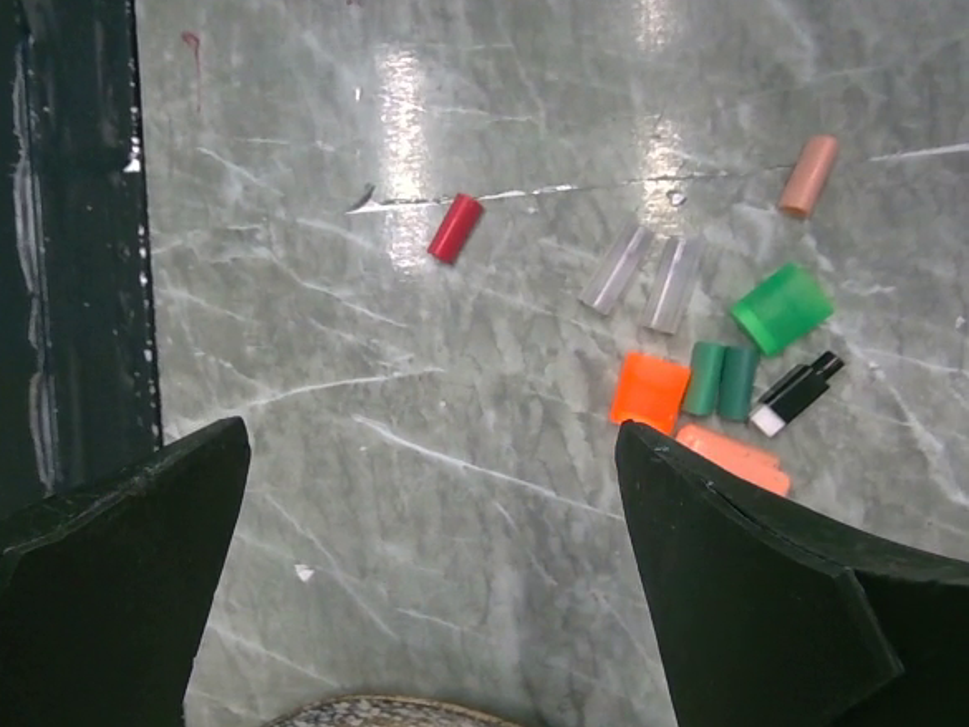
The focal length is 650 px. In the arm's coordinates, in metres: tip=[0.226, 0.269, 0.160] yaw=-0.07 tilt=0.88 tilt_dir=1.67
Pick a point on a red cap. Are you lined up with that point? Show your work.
Red cap: pixel (466, 211)
Spot straight below the gripper: (506, 392)
Error right in the image ≈ -0.017 m
Error up in the image ≈ 0.080 m
Image right, in the arm's axes = (cos(yaw), sin(yaw)) = (cos(-0.07), sin(-0.07)) = (0.998, -0.070)
Image up, in the arm's axes = (-sin(yaw), cos(yaw)) = (0.070, 0.998)
Move = error right · image right + error up · image up = -0.017 · (0.998, -0.070) + 0.080 · (0.070, 0.998) = (-0.011, 0.081) m
Goal = tip + move = (0.226, 0.269) + (-0.011, 0.081) = (0.215, 0.350) m
Distance to move = √((-0.011)² + 0.081²) = 0.082 m
Lined up (within 0.02 m)? 0.082 ≥ 0.02, so no
